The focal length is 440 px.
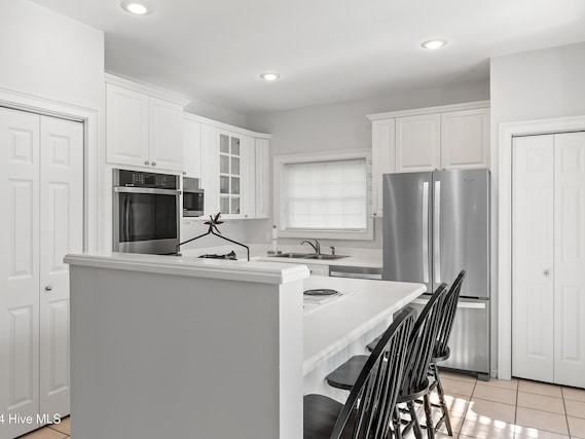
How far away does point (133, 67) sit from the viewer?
153 inches

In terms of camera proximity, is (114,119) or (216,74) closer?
(114,119)

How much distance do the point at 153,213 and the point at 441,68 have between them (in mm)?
2811

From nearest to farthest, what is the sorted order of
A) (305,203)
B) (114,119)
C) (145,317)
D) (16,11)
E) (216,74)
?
1. (145,317)
2. (16,11)
3. (114,119)
4. (216,74)
5. (305,203)

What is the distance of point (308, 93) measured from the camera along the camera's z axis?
4.73 metres

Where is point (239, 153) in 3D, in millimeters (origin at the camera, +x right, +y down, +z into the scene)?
(-616, -758, 5107)

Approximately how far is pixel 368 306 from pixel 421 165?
8.35 feet

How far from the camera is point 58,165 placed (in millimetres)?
2897

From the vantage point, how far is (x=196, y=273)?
144cm

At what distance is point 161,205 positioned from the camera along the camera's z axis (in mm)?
3783

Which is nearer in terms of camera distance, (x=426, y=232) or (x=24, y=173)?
(x=24, y=173)

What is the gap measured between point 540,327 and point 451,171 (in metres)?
1.44

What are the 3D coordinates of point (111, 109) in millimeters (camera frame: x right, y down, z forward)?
(-1355, -824, 3328)

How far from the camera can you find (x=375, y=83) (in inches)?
173

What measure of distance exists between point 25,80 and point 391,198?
2.87 m

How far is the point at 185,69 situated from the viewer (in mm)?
3936

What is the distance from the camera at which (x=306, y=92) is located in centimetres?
469

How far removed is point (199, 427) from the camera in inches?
56.5

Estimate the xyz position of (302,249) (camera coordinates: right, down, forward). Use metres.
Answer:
(0.13, 0.36, 5.39)

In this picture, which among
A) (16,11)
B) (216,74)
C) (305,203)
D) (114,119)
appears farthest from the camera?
(305,203)

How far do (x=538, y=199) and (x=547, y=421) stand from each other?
5.40 ft

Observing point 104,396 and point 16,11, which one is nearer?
point 104,396

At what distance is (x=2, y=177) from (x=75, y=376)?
143cm
